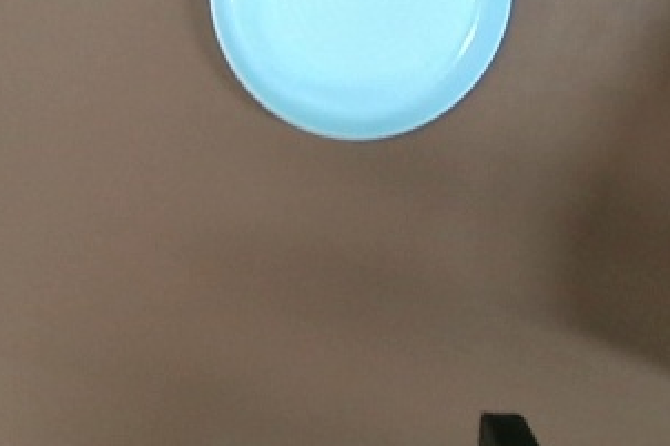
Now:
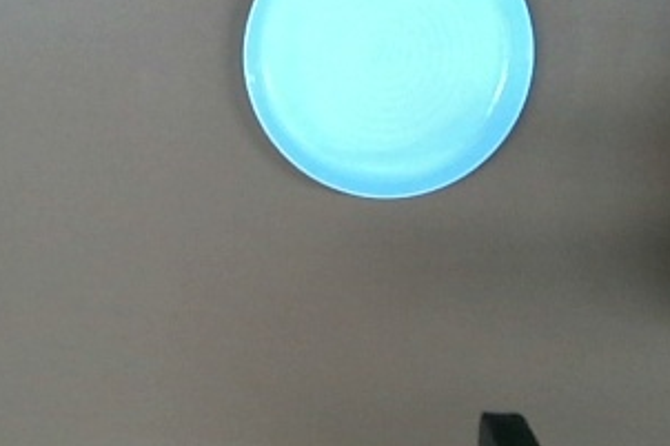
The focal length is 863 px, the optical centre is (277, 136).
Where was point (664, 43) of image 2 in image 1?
[624, 52]
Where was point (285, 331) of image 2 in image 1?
[177, 246]
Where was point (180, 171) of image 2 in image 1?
[111, 52]
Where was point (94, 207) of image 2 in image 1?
[6, 66]
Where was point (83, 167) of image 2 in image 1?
[4, 20]
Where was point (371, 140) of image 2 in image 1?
[319, 72]
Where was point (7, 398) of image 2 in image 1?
out of view
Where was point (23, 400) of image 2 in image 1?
out of view
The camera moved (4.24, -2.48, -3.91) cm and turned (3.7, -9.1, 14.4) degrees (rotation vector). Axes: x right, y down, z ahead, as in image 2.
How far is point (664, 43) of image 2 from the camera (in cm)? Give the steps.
In image 1: (624, 52)
Lens distortion: small
Corrected for the turn = (624, 52) rotated by (-3.7, 9.1, -14.4) degrees = (762, -4)
Shift in x = 762 - 664 = 98 px
Pixels from centre = 762 - 277 = 485 px
Depth = (focal length * move right - pixels from centre * move ahead) / shift = (863 * 4.24 - 485 * (-3.91)) / 98 = (3659.12 - (-1896.35)) / 98 = 5555.47 / 98 = 56.7 cm
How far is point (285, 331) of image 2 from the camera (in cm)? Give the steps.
In image 1: (177, 246)
Lens distortion: small
Corrected for the turn = (177, 246) rotated by (-3.7, 9.1, -14.4) degrees = (351, 307)
Shift in x = 351 - 285 = 66 px
Pixels from centre = 351 - 277 = 74 px
Depth = (focal length * move right - pixels from centre * move ahead) / shift = (863 * 4.24 - 74 * (-3.91)) / 66 = (3659.12 - (-289.34)) / 66 = 3948.46 / 66 = 59.8 cm
